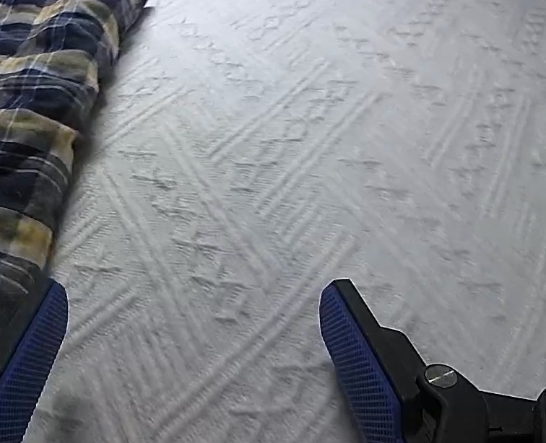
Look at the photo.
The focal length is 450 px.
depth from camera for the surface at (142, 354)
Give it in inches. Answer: About 5.2 in.
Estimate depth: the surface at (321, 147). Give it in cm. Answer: Somewhere near 18.5 cm.
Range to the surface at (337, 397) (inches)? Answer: About 5.0 in.
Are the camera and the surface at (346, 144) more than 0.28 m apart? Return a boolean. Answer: False
